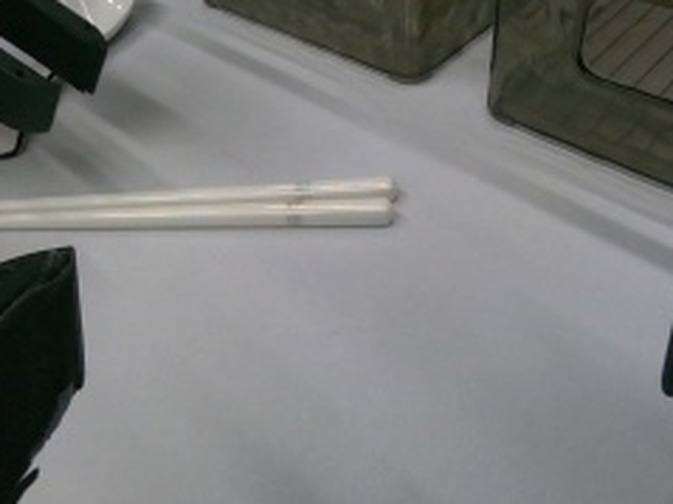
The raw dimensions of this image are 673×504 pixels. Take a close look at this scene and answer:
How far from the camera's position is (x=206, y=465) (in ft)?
0.52

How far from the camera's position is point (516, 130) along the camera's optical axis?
0.23m

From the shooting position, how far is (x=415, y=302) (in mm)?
184

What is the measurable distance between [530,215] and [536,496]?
0.295 feet

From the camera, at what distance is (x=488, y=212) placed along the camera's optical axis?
204mm

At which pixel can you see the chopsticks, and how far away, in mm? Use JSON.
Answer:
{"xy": [136, 209], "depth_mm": 223}

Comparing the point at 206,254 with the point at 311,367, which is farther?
the point at 206,254

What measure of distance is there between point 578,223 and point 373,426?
9.4 cm

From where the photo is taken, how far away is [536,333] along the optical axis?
17.3 centimetres

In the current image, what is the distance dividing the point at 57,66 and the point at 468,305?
0.17m

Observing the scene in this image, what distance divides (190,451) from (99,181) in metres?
0.12

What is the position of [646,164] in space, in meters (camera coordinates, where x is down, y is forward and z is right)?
(-0.029, 0.202, 0.101)

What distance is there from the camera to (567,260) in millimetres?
188

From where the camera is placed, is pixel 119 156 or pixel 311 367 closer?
pixel 311 367

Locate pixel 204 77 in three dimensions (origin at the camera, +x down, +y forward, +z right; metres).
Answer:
(-0.081, 0.276, -0.061)

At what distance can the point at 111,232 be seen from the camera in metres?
0.22

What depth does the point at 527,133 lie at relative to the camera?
0.23 m

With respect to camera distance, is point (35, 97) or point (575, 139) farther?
point (575, 139)
